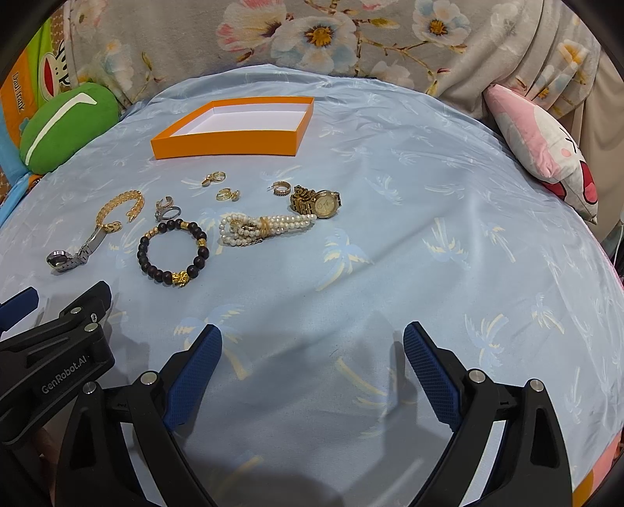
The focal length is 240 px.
1. How far into the scene is the spot at (267,460), counting from the camera? Roughly is fine. Spell it out.
eight centimetres
2. How far into the scene is the spot at (157,285), counting from the camera? Roughly is fine. Spell it out.
fourteen centimetres
3. How far into the scene is the spot at (469,179), counting from the camera? Roughly is fine. Spell it out.
twenty-seven centimetres
4. How far into the scene is the spot at (126,376), counting from the camera? Roughly is fine. Spell it out.
nine centimetres
